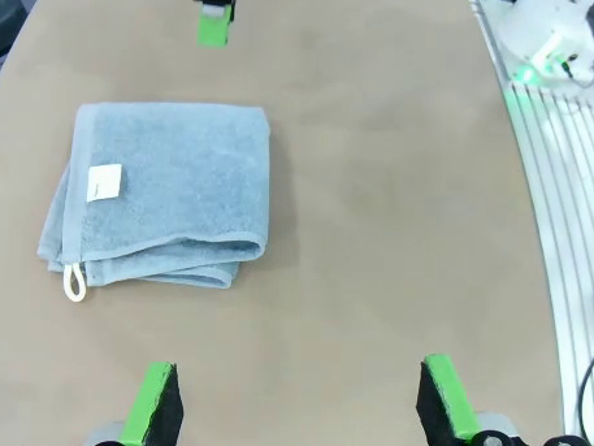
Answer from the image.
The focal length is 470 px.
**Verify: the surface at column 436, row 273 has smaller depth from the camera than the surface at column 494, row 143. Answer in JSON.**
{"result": true}

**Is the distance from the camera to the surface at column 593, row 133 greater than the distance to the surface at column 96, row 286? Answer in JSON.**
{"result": true}

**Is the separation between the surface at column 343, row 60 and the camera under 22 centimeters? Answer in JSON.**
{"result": false}

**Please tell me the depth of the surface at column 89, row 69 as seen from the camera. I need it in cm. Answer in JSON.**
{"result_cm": 46.9}

